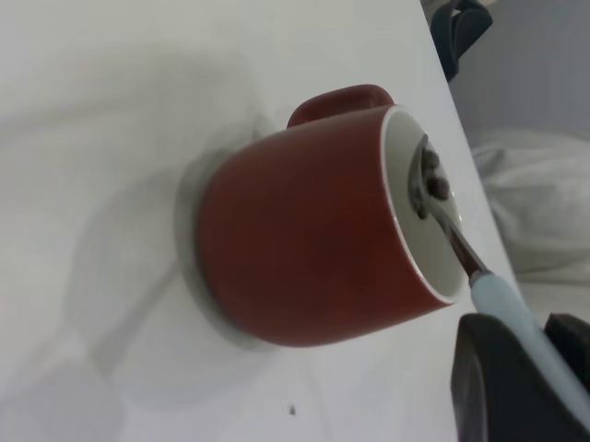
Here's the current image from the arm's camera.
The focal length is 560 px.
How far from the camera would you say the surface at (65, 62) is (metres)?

The depth is 0.202 m.

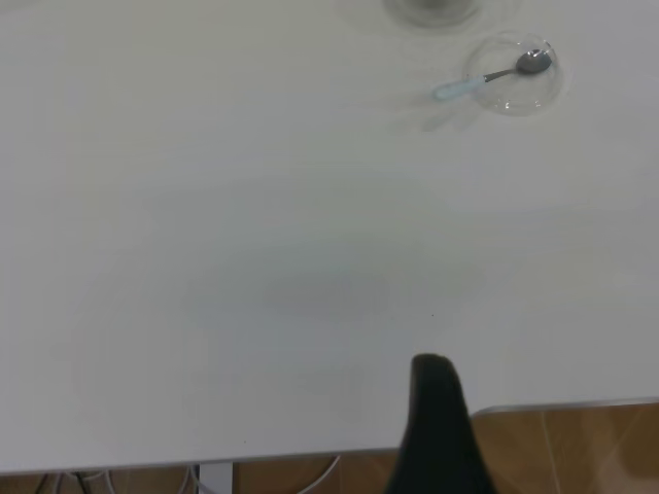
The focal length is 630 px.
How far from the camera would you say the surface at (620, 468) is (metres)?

The depth is 1.199 m.

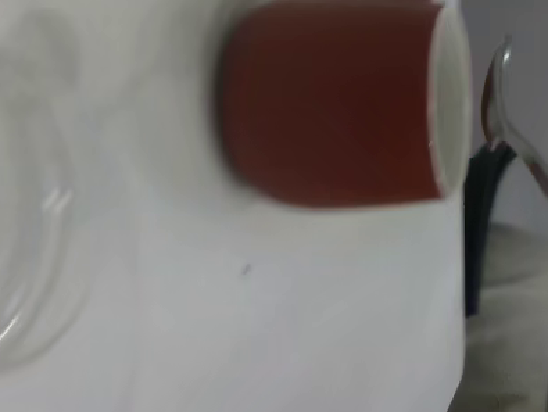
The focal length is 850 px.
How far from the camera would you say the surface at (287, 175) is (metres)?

The depth is 0.330 m.

